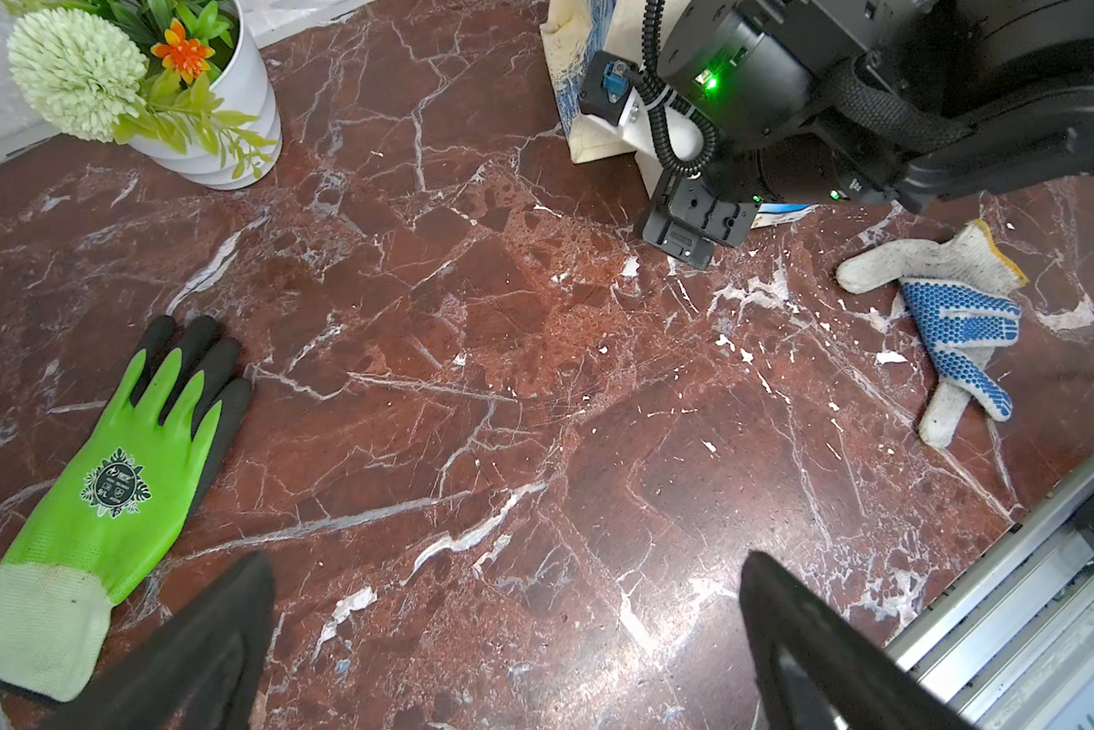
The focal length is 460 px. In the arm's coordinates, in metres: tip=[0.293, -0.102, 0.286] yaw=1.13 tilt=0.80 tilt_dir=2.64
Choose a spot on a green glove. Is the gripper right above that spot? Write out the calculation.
Green glove: pixel (123, 473)
Spot straight below the gripper: (489, 512)
Offset right in the image: about -0.264 m
Offset up in the image: about 0.025 m
Image right, in the arm's axes = (cos(yaw), sin(yaw)) = (cos(1.13), sin(1.13)) = (0.427, 0.904)
Image up, in the arm's axes = (-sin(yaw), cos(yaw)) = (-0.904, 0.427)
Move = offset right * image right + offset up * image up = -0.264 * (0.427, 0.904) + 0.025 * (-0.904, 0.427) = (-0.135, -0.228) m
New position = tip + move = (0.293, -0.102) + (-0.135, -0.228) = (0.158, -0.330) m
Length of the move = sqrt((-0.135)^2 + (-0.228)^2) = 0.265 m
Lined up (within 0.02 m)? 0.265 >= 0.02, so no
